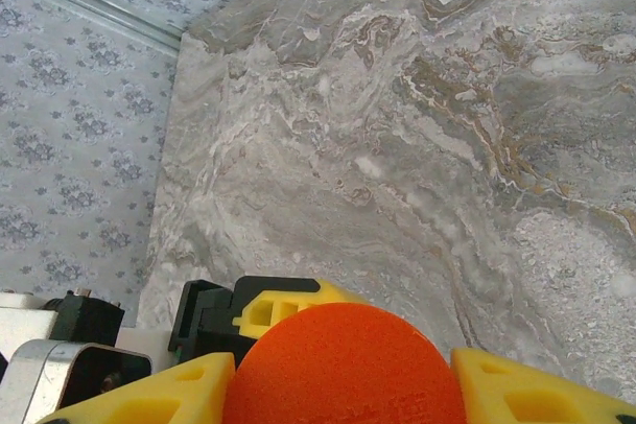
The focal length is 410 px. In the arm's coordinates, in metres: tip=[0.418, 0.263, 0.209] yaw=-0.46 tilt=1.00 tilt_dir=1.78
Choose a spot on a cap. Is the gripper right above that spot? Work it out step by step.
Cap: pixel (345, 395)
Spot straight below the gripper: (340, 373)
Error right in the image: about 0.015 m
Error up in the image: about -0.003 m
Image right, in the arm's axes = (cos(yaw), sin(yaw)) = (cos(-0.46), sin(-0.46)) = (0.896, -0.444)
Image up, in the arm's axes = (-sin(yaw), cos(yaw)) = (0.444, 0.896)
Move = error right * image right + error up * image up = 0.015 * (0.896, -0.444) + (-0.003) * (0.444, 0.896) = (0.012, -0.009) m
New position = tip + move = (0.418, 0.263) + (0.012, -0.009) = (0.430, 0.254) m
Length of the move = sqrt(0.012^2 + (-0.009)^2) = 0.015 m
Lined up (within 0.02 m)? 0.015 < 0.02, so yes
